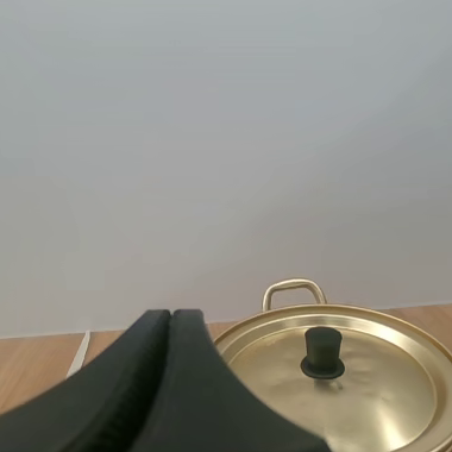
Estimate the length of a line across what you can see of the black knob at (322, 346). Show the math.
Actual size ~ 3.1 cm
Edges: (322, 327), (322, 378)
Apparent size = 378 - 327 = 51 px
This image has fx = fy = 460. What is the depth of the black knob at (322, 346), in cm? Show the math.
Depth = focal length * actual size / apparent size = 460 * 3.1 / 51 = 28.0 cm
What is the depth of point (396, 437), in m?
0.248
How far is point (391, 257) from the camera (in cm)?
49.8
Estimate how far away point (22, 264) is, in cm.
48.9
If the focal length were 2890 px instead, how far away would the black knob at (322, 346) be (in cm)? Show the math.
Depth = focal length * actual size / apparent size = 2890 * 3.1 / 51 = 175.7 cm
